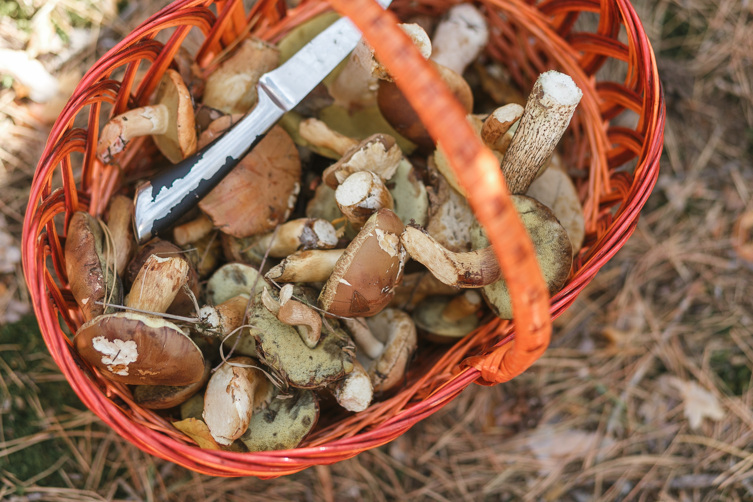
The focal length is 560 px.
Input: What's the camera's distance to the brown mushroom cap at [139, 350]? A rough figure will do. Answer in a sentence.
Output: The brown mushroom cap at [139, 350] lies at roughly 30 cm from the camera.
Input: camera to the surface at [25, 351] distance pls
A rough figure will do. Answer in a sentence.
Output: From the look of it, the surface at [25, 351] is 45 cm from the camera.
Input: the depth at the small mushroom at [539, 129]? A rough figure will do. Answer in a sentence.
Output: Looking through the camera, the small mushroom at [539, 129] is about 32 cm away.
